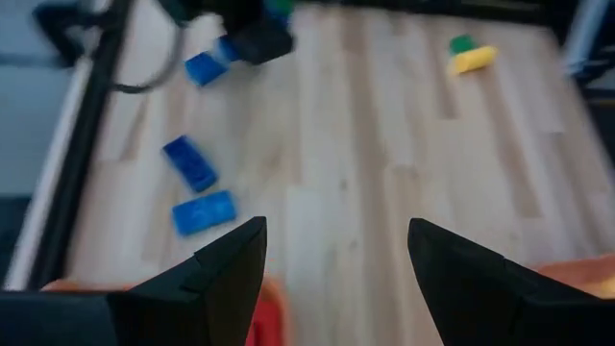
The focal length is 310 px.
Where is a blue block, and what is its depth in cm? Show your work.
Location: (208, 210)
Opposite edges: (175, 222), (232, 203)
Apparent span = √((232 - 175)² + (222 - 203)²) = 60 px
Physical span ≈ 6.3 cm
Depth = focal length × physical span / apparent span = 310 × 6.3 / 60 = 32.5 cm
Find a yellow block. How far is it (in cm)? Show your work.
Location: (477, 58)
Opposite edges: (450, 66), (495, 52)
Apparent span = √((495 - 450)² + (66 - 52)²) = 47 px
Physical span ≈ 7.3 cm
Depth = focal length × physical span / apparent span = 310 × 7.3 / 47 = 48.1 cm
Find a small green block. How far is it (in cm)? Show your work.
Location: (462, 43)
Opposite edges: (450, 47), (473, 40)
Apparent span = √((473 - 450)² + (47 - 40)²) = 24 px
Physical span ≈ 3.8 cm
Depth = focal length × physical span / apparent span = 310 × 3.8 / 24 = 49.1 cm
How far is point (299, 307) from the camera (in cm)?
33.2
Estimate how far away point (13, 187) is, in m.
1.120
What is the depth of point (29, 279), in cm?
29.4
